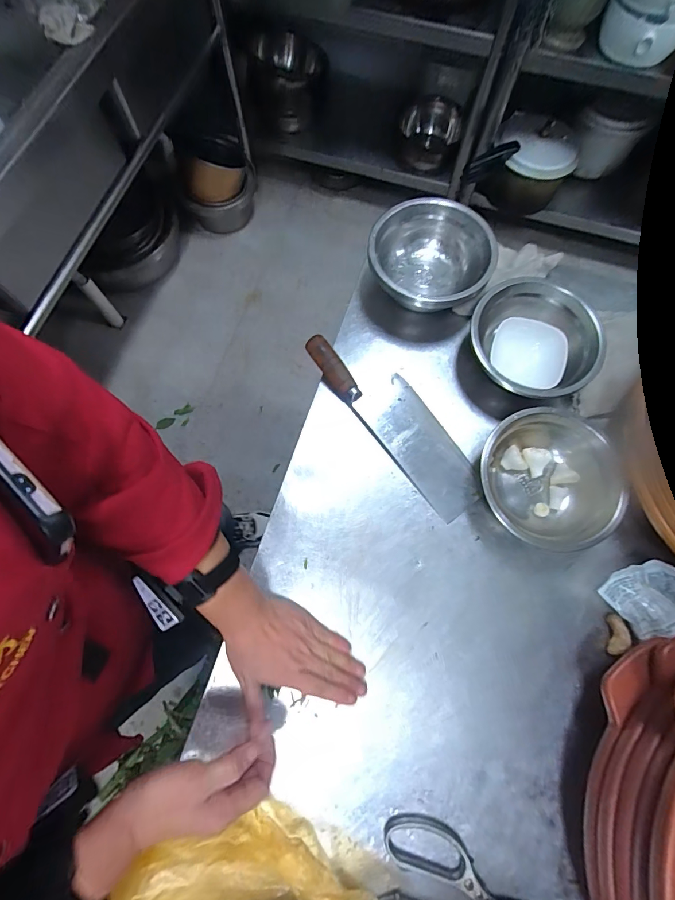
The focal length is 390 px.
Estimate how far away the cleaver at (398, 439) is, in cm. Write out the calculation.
Opposite edges: (318, 335), (469, 508)
Actual size ≈ 31.2 cm
Size in the image = √((469 − 318)² + (508 − 335)²) = 230 px
Distance from the camera = focal length × actual size / size in the image = 390 × 31.2 / 230 = 52.9 cm
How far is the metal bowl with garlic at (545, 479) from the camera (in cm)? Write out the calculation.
Opposite edges: (479, 479), (625, 480)
Actual size ≈ 18.7 cm
Size in the image = √((625 − 479)² + (480 − 479)²) = 146 px
Distance from the camera = focal length × actual size / size in the image = 390 × 18.7 / 146 = 50.0 cm
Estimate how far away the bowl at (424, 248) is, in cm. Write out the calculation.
Opposite edges: (367, 255), (498, 255)
Actual size ≈ 18.7 cm
Size in the image = 498 − 367 = 131 px
Distance from the camera = focal length × actual size / size in the image = 390 × 18.7 / 131 = 55.7 cm
